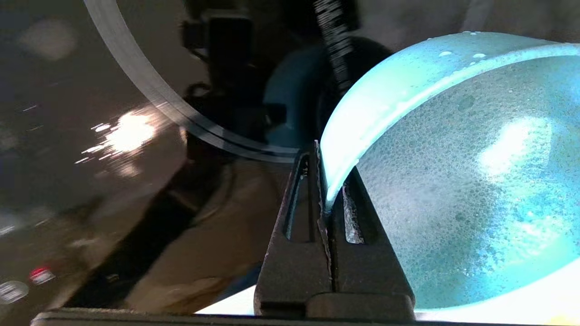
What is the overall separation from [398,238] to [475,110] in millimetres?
81

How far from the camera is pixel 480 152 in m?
0.163

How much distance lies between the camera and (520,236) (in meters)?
0.163

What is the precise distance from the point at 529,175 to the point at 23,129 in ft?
0.870

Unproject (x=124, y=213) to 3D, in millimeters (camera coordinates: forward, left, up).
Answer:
(162, 92, -25)

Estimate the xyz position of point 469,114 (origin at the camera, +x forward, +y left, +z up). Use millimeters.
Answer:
(147, -90, 27)

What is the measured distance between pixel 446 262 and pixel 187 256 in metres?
0.155

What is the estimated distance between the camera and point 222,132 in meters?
0.160

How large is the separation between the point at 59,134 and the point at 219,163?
7.7 cm

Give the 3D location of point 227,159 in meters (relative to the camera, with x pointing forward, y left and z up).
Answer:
(0.166, 0.036, 0.005)

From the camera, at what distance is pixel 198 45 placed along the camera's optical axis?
141 mm

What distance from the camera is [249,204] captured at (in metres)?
0.181

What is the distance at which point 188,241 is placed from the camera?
0.178 meters

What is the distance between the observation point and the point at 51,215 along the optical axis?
0.500 ft

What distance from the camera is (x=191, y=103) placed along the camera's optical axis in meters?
0.150

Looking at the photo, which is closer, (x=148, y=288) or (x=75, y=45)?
(x=75, y=45)

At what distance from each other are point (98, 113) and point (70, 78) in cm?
1.9

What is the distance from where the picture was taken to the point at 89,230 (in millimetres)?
161

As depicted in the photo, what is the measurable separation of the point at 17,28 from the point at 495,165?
0.816 feet
